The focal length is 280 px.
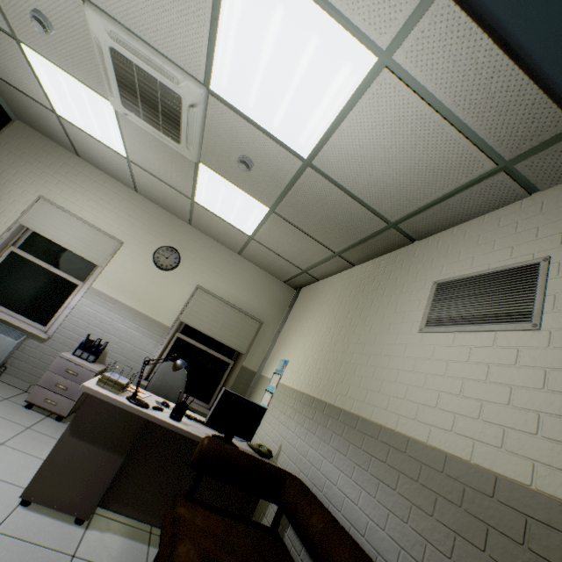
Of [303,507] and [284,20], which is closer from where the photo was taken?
[284,20]

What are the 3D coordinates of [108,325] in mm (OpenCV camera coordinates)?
(-2651, 681, 4316)

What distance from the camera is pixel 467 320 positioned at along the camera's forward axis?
1.75 meters

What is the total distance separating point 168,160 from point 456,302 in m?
3.43

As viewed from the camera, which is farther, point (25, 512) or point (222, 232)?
point (222, 232)

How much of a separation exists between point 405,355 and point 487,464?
0.85 meters

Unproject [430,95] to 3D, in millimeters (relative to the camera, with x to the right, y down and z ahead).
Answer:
(865, -1073, 1624)

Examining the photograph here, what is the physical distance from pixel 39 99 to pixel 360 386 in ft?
16.6

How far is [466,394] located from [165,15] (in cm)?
303

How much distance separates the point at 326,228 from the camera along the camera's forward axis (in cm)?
322

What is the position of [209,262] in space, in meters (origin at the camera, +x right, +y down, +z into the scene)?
(-1.28, -0.32, 5.03)

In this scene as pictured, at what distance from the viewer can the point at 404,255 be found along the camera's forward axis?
2803mm

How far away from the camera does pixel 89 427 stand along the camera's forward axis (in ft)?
7.29

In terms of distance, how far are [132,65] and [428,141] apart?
2.41 meters

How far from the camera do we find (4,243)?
409cm

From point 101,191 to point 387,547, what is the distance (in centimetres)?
554

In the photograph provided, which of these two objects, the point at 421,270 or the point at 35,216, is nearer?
the point at 421,270

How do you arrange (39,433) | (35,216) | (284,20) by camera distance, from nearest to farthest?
(284,20), (39,433), (35,216)

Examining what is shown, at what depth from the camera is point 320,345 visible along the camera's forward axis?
335cm

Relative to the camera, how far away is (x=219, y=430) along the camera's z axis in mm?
2854

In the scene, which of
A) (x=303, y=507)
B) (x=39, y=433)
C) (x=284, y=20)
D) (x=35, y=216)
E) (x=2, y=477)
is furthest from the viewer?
(x=35, y=216)

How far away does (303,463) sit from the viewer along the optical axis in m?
2.44

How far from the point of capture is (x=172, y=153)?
130 inches
